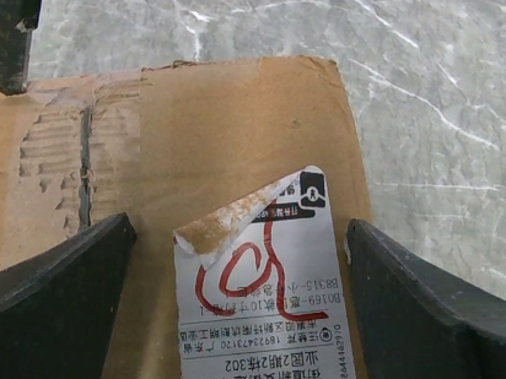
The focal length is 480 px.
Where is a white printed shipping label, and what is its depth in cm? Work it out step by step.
Location: (263, 334)
Opposite edges: (178, 337), (345, 313)
Size in the image = sqrt((345 - 178)^2 + (337 - 313)^2) = 169 px
Actual size ≈ 4.9 cm
Distance from the camera = focal length * actual size / size in the image = 480 * 4.9 / 169 = 13.9 cm
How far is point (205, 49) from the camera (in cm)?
40.3
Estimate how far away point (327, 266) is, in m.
0.15
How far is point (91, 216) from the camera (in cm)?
15.5
